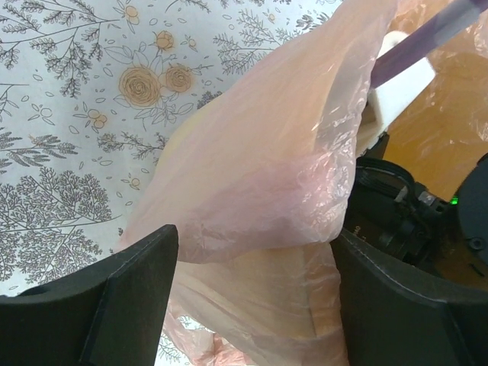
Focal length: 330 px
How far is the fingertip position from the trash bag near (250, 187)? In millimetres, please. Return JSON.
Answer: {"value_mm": 39}
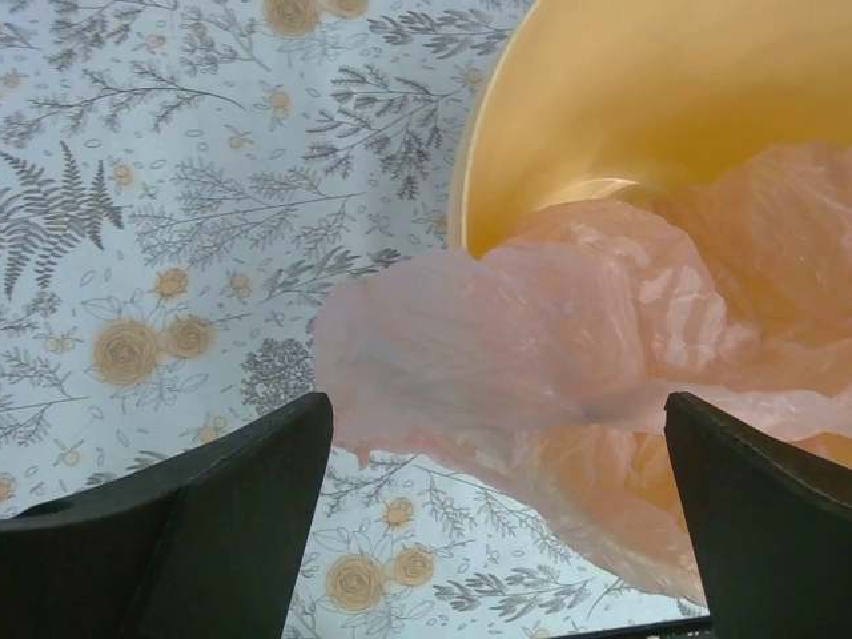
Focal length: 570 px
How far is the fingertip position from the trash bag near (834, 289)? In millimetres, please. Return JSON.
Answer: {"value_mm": 150}
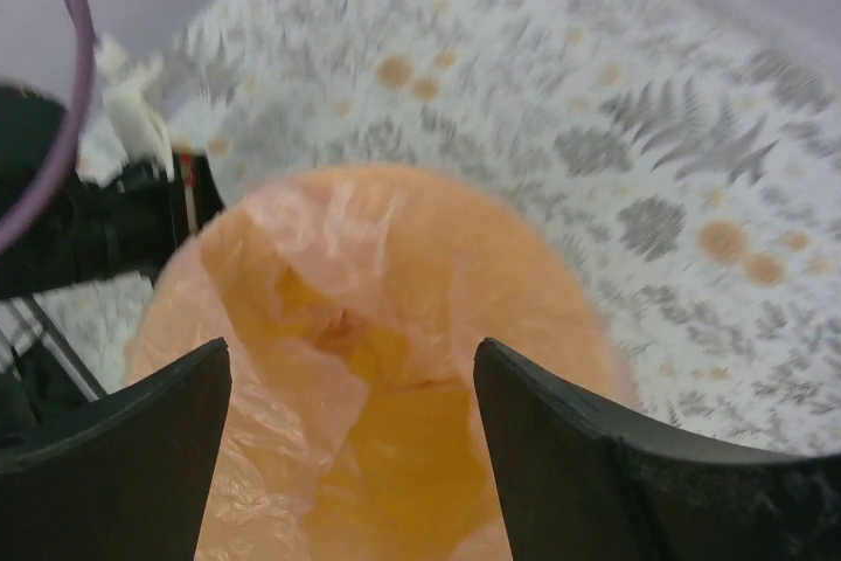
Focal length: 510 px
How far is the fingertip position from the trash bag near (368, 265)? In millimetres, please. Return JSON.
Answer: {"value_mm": 123}
